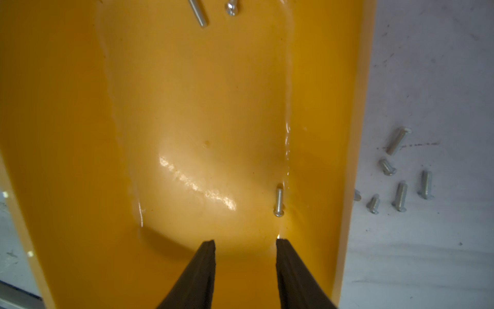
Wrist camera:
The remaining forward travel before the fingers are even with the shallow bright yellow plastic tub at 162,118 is 3 inches.
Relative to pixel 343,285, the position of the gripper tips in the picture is higher.
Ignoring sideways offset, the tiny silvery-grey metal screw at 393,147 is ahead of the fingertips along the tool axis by 3 inches.
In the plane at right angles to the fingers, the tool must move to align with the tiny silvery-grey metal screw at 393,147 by 5 inches right and 1 inch up.
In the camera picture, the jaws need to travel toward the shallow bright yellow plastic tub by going up.
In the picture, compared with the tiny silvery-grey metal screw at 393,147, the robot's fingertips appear lower.
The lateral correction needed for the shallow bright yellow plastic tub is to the left.
